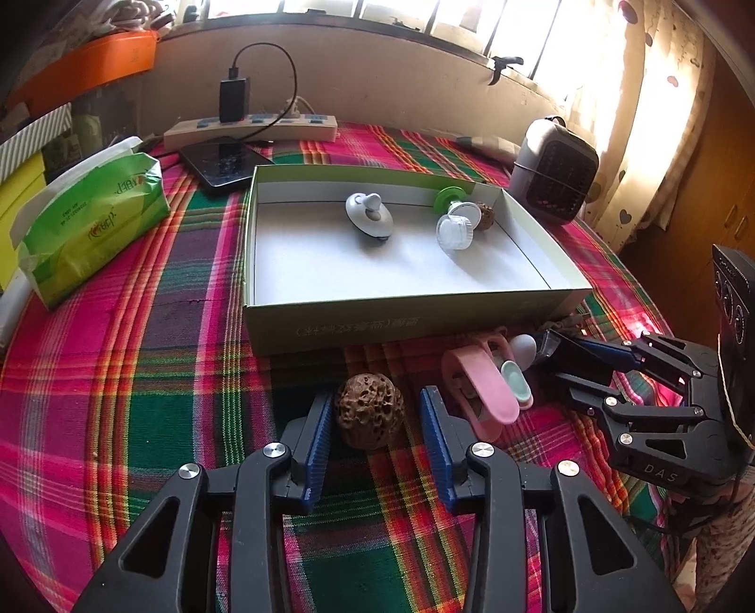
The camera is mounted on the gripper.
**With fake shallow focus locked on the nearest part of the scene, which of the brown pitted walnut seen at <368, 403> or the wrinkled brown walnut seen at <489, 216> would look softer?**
The wrinkled brown walnut.

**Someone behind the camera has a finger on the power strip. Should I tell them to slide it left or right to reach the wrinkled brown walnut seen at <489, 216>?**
Right.

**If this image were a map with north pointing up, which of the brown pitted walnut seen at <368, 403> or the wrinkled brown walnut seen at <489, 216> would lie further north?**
The wrinkled brown walnut.

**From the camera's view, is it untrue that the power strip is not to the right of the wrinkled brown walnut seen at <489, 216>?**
No.

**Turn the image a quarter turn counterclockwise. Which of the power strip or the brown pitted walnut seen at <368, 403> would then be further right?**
The brown pitted walnut.

